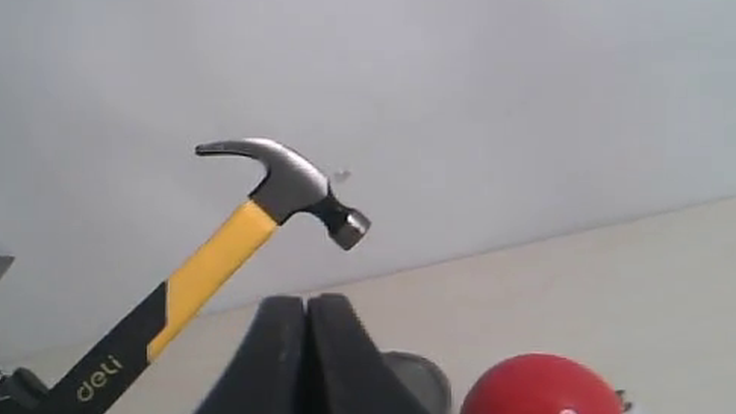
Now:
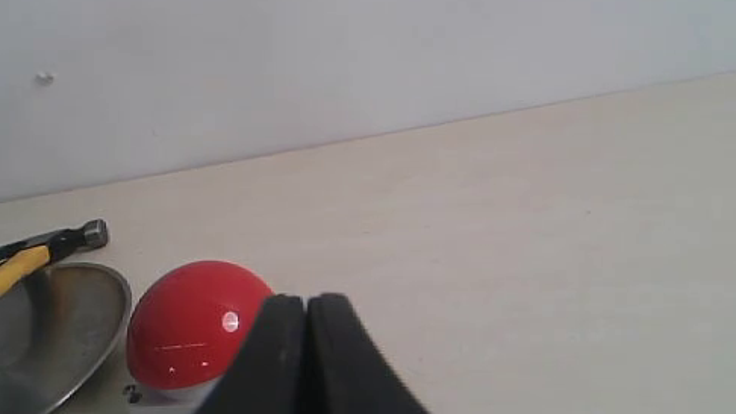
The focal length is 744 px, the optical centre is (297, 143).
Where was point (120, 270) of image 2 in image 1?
[436, 362]
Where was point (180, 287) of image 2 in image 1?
[509, 382]
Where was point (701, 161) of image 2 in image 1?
out of view
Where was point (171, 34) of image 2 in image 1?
[459, 119]
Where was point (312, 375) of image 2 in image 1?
on the gripper
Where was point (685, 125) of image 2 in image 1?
out of view
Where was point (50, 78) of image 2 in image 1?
[347, 173]
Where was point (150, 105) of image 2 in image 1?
[442, 190]
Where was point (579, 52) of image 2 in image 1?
out of view
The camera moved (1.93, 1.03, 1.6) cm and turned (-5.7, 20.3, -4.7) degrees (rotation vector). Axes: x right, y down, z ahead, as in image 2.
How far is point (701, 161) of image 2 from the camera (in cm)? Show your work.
In image 1: out of view, so can't triangulate
Estimated depth ≈ 50.5 cm
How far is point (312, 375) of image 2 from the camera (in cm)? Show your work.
In image 1: it moves with the camera, so can't triangulate
Estimated depth ≈ 9.7 cm
